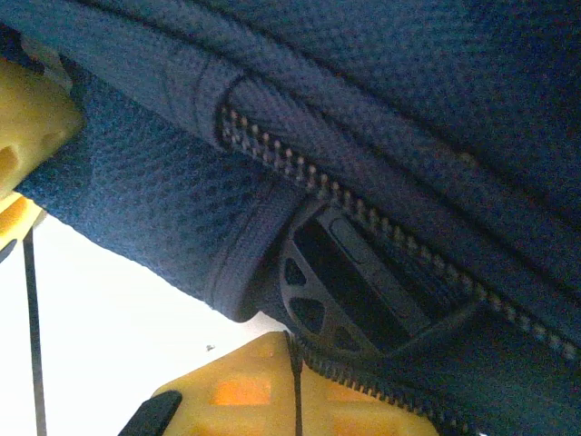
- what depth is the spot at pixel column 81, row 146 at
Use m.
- 0.082 m
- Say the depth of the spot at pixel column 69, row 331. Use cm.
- 11.0 cm
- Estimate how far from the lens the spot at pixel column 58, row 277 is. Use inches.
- 4.4 in
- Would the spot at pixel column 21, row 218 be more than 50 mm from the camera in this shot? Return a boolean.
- true
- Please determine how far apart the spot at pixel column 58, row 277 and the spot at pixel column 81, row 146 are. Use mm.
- 52 mm
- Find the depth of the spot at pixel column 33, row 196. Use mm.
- 86 mm
